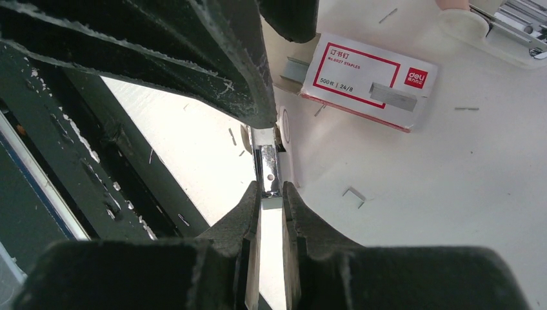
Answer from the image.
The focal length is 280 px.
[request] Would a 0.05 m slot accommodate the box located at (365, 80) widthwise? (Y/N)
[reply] Y
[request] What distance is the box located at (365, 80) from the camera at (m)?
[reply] 0.16
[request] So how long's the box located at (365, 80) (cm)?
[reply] 7
